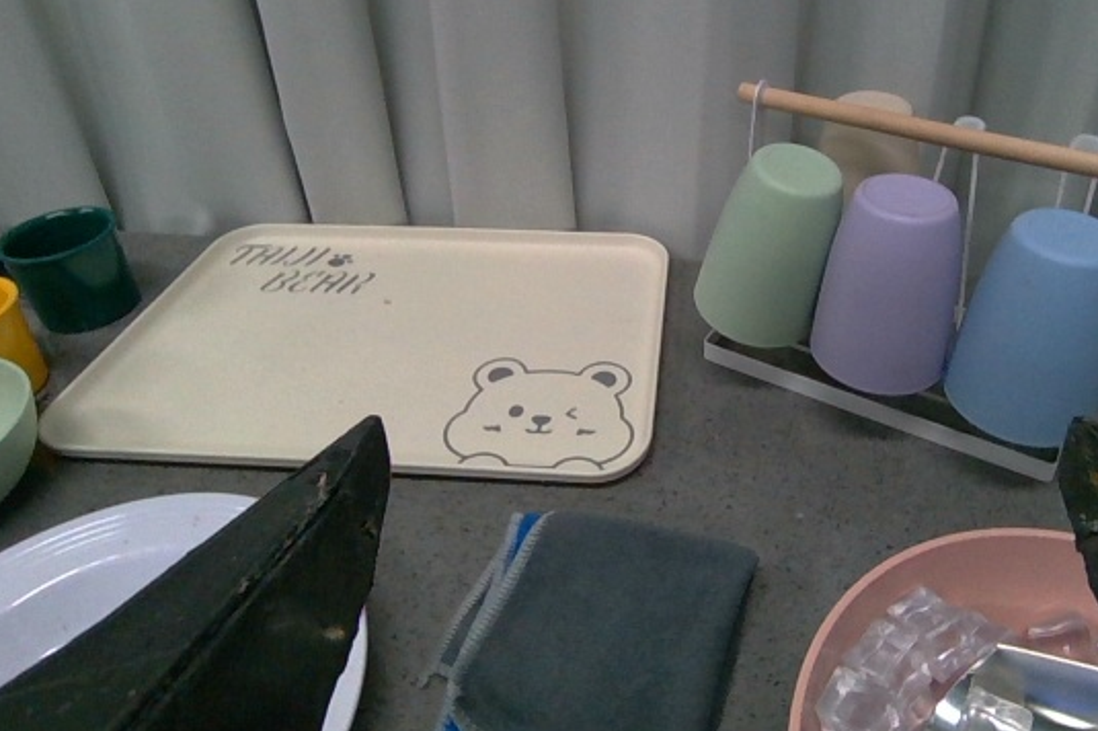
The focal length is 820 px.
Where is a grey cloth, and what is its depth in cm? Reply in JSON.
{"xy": [596, 625], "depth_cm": 37.2}
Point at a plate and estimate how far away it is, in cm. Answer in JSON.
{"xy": [58, 582], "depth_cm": 40.4}
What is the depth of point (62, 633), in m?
0.40
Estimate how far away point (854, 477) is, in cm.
47.4
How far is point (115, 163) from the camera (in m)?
0.72
